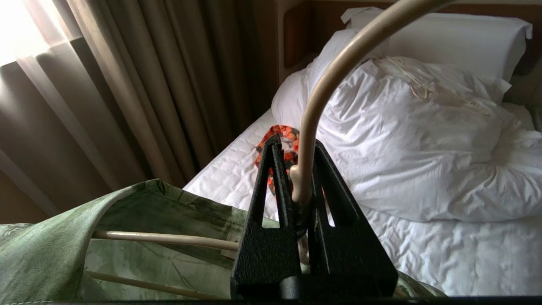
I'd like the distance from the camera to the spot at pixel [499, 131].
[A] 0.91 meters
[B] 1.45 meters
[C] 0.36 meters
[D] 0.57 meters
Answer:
[A]
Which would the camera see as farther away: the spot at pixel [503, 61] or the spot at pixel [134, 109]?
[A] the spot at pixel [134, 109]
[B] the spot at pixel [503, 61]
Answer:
[A]
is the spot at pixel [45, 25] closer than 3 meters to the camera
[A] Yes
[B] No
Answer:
[A]
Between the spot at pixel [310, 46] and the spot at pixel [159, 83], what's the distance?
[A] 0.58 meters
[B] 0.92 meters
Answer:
[B]
